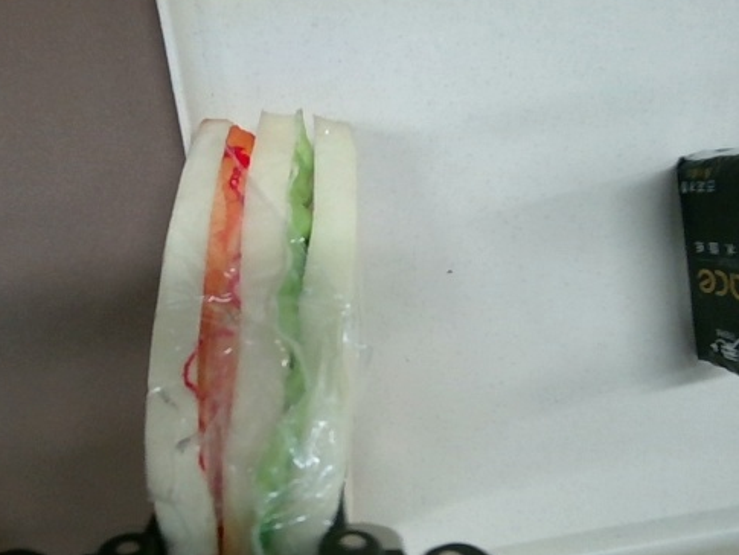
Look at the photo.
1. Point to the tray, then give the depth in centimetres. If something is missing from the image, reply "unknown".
[555, 202], 22 centimeters
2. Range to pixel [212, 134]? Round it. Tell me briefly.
I'd say 14 centimeters.
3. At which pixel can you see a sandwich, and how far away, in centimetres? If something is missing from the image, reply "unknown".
[253, 417], 11 centimeters
